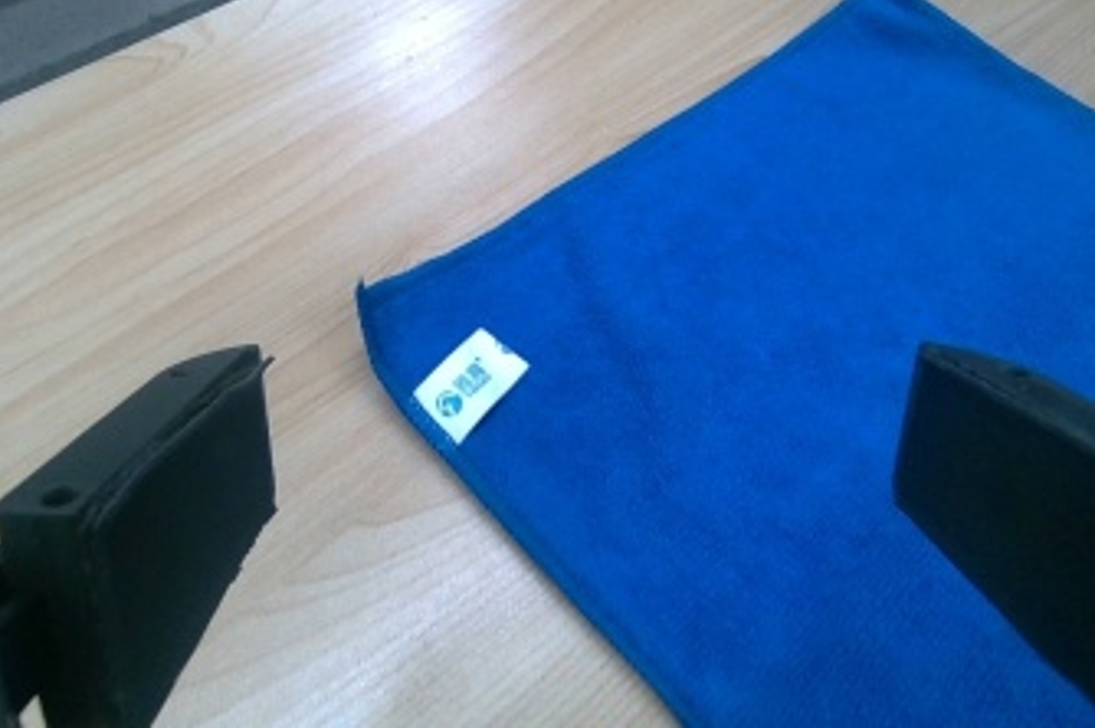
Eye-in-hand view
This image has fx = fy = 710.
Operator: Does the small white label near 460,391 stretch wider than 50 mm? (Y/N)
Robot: N.
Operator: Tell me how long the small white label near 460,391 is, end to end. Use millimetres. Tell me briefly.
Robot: Looks like 32 mm.
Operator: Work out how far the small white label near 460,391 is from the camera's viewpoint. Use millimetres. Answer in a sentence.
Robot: I'd estimate 219 mm.
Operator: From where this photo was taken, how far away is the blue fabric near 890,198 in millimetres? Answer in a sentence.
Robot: It's roughly 268 mm from the lens.
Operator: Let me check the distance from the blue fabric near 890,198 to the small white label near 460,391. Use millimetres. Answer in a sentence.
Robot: My estimate is 180 mm.
